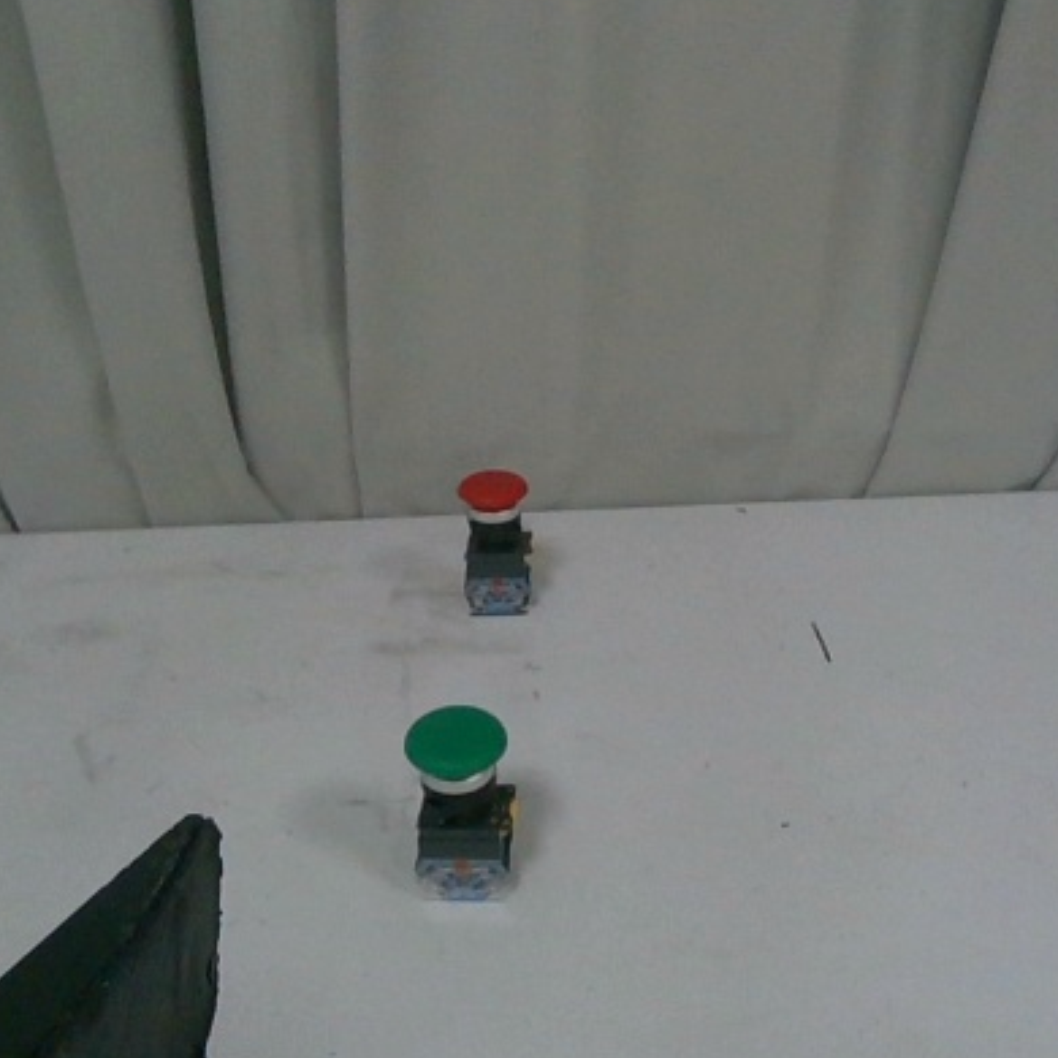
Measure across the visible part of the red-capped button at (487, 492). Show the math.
Real size ≈ 3.6 cm
Endpoints: (459, 492), (527, 492)
Apparent size = 527 - 459 = 68 px
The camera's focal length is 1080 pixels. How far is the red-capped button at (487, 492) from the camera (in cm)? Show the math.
Distance = focal length * real size / apparent size = 1080 * 3.6 / 68 = 57.2 cm
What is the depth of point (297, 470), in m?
0.68
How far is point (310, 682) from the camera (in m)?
0.56
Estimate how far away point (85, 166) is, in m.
0.56
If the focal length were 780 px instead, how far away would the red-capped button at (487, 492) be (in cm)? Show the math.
Distance = focal length * real size / apparent size = 780 * 3.6 / 68 = 41.3 cm
